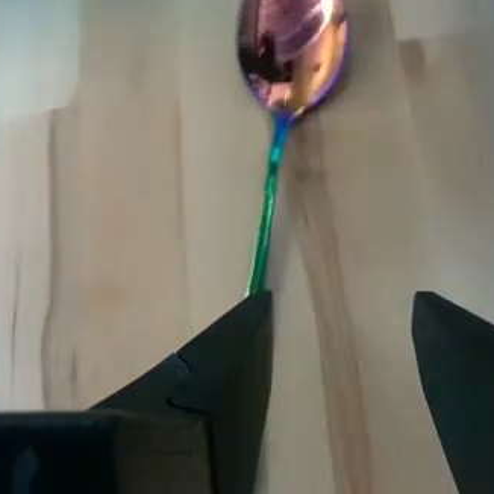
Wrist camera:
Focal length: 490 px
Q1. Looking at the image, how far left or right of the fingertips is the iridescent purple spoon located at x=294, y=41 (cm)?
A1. 1.2cm left

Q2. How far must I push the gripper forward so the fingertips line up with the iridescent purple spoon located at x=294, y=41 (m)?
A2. approx. 0.087m

